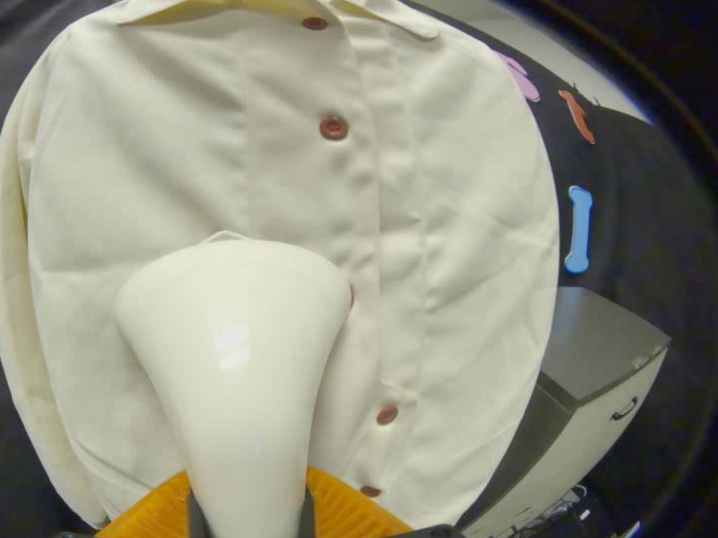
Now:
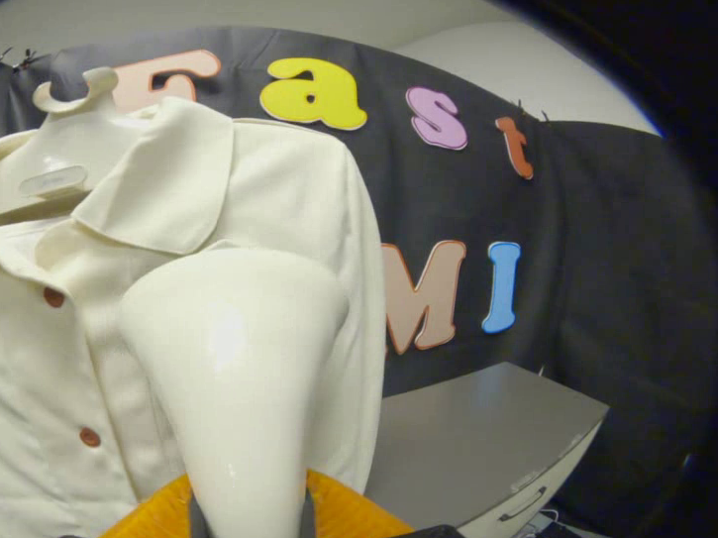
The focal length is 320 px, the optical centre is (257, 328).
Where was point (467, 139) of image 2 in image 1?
[540, 96]
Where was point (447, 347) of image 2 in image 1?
hidden
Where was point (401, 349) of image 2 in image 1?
hidden
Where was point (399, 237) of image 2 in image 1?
hidden
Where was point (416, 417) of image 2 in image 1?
hidden
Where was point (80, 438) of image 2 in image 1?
[311, 131]
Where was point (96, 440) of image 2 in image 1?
[335, 136]
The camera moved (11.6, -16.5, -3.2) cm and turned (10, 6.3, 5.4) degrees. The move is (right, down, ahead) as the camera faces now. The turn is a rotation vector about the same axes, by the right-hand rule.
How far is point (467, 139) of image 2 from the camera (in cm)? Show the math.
Match in image 1: (540, 96)
Lens distortion: too large to triangulate
Depth ≈ 54.9 cm
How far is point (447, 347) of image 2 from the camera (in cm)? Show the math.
Match in image 1: hidden, so can't triangulate
Depth ≈ 70.6 cm
